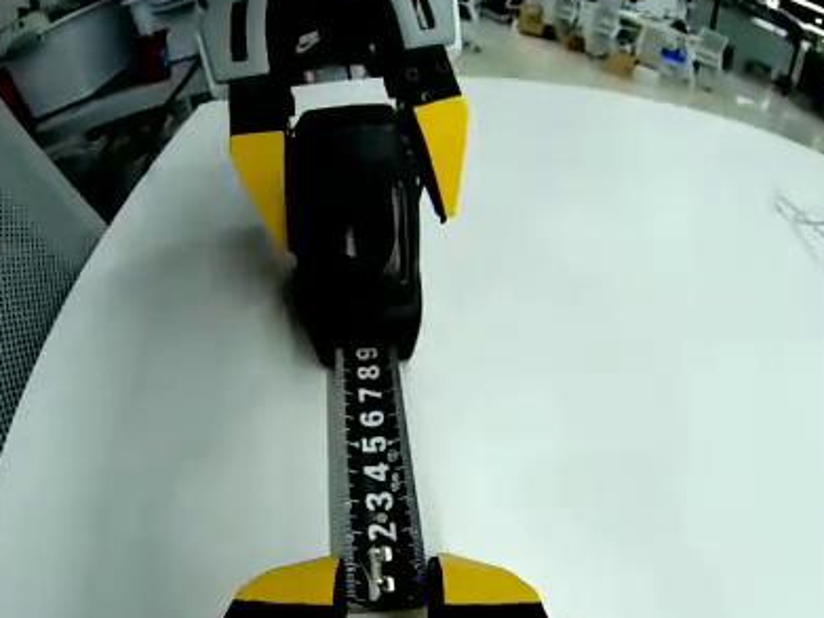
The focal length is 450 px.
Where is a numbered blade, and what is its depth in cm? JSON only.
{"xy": [380, 549], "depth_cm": 11.8}
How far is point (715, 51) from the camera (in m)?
2.83
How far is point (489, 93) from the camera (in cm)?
41.5
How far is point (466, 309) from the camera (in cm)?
19.4
